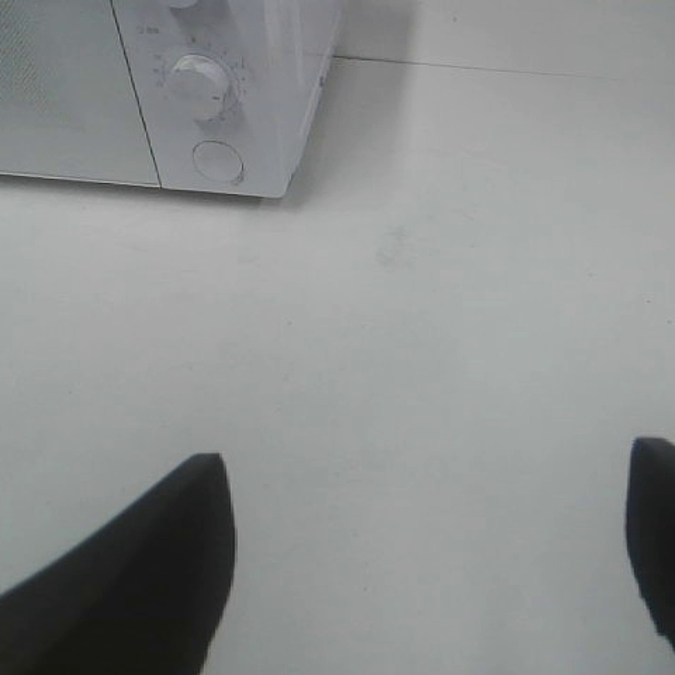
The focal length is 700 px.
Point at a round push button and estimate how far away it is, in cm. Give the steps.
Pixel: (218, 162)
Opposite edges: (194, 161), (241, 161)
Span in pixels = 241 - 194 = 47 px
True span ~ 3.3 cm
Depth = focal length * true span / span in pixels = 700 * 3.3 / 47 = 49.1 cm
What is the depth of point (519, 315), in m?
0.471
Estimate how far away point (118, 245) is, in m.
0.485
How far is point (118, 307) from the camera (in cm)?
44.9
